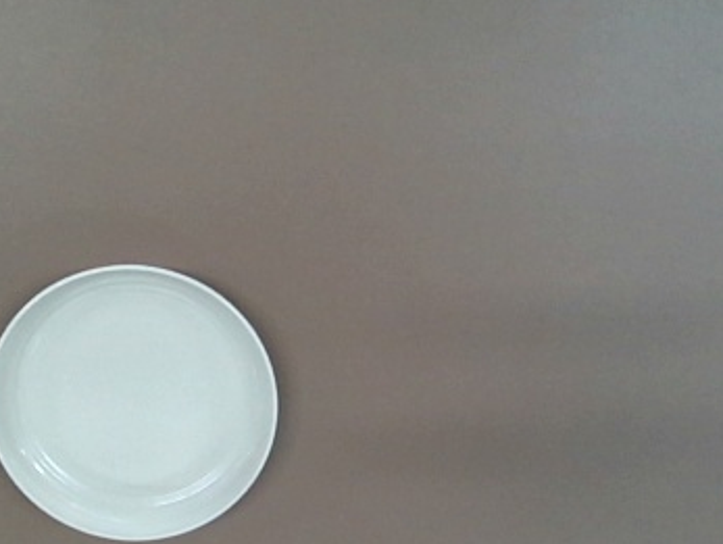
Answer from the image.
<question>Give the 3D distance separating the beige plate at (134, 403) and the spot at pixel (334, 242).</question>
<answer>17.9 centimetres</answer>
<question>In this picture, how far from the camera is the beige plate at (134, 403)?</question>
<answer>54.7 centimetres</answer>
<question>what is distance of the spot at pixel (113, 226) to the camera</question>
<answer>52.9 centimetres</answer>
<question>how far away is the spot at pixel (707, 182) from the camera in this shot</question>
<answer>58.3 centimetres</answer>
